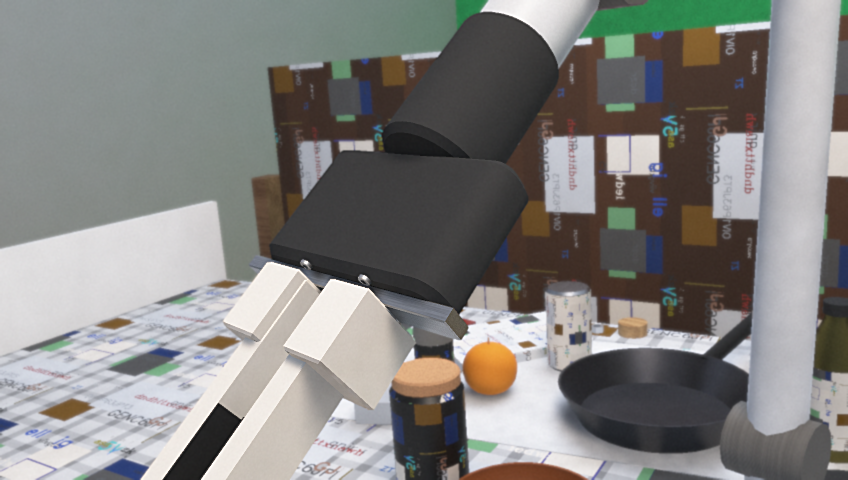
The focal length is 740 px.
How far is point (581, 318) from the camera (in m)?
1.064
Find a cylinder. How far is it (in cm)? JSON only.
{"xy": [632, 328], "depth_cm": 119.8}
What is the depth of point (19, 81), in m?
3.452
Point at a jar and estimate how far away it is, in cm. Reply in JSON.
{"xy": [429, 421], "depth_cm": 72.8}
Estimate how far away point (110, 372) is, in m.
1.214
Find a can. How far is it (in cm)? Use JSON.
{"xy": [568, 323], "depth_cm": 106.3}
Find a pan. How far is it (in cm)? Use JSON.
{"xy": [658, 394], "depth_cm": 98.2}
